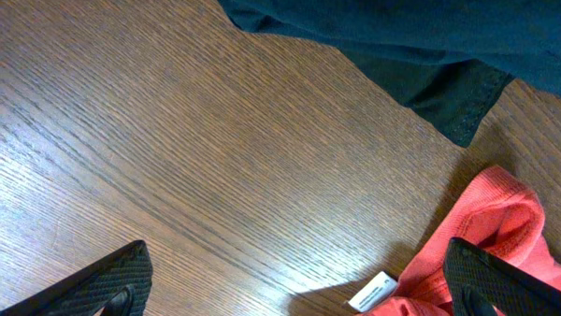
Relative to where the hand is now, is the dark garment located at (421, 35) left or right? Reply in plain English.
=> With respect to the fingers, the dark garment located at (421, 35) is located on the right.
How far left/right must the TCP travel to sit in line with the small white label located at (379, 291)? Reply in plain English.
=> I need to move sideways to line up with the small white label located at (379, 291), and the move is 5 centimeters right.
Determine, in the wrist camera frame, whether the TCP must shift up or down to point straight at the dark garment located at (421, 35). Reply in plain English.
=> Pointing the TCP at the dark garment located at (421, 35) means moving it in the image up.
As seen by the hand camera, should the hand move up or down to line up on the small white label located at (379, 291)? Reply in plain English.
=> In the gripper's camera frame, the direction toward the small white label located at (379, 291) is down.
